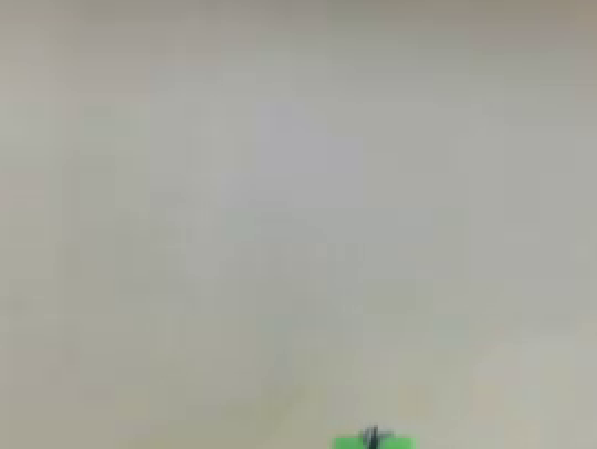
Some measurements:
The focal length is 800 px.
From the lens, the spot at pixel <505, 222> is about 31.1 cm away.
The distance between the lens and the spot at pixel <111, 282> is 30.4 cm.
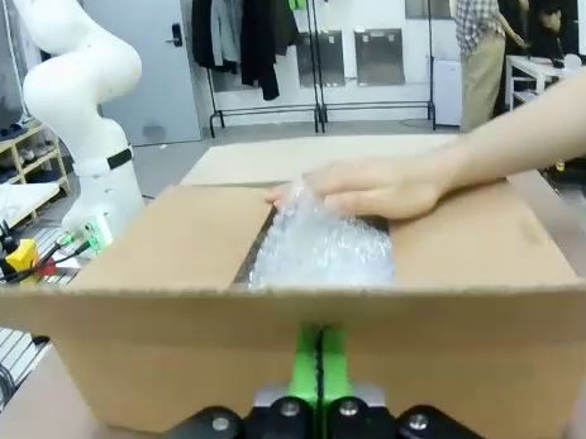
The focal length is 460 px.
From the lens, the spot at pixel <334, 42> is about 380.1 cm away.
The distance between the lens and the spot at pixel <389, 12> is 360.9 cm.
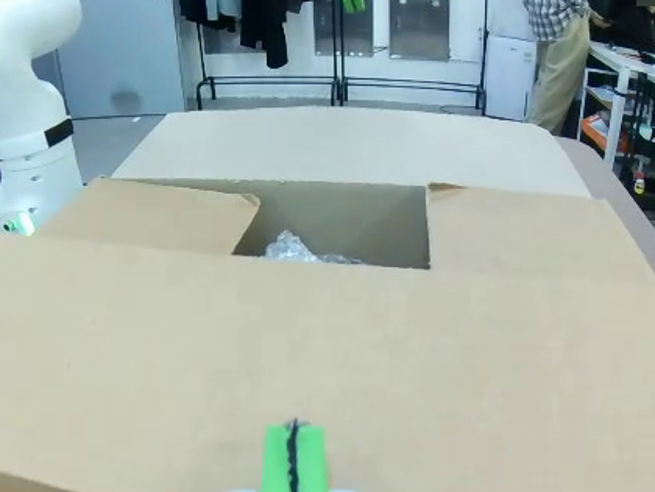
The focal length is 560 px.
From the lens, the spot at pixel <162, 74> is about 365.0 cm away.
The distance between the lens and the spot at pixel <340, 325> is 21.9 cm.
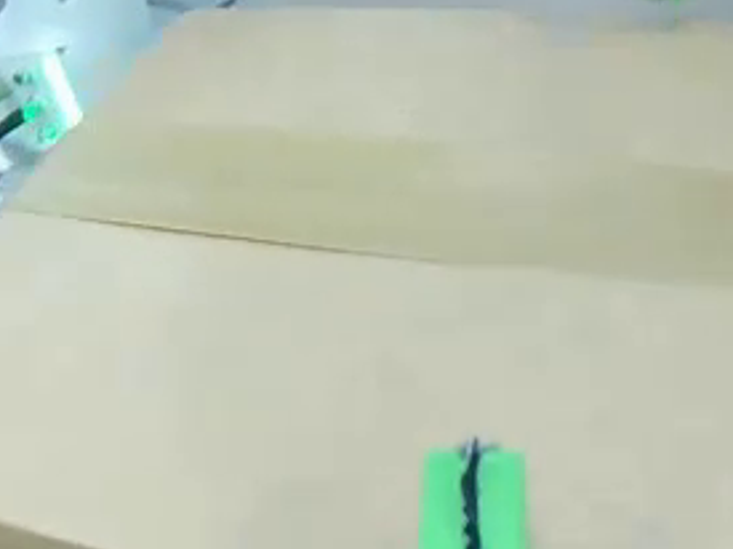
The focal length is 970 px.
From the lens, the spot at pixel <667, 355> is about 21.3 cm away.
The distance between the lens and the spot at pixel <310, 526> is 19.3 cm.
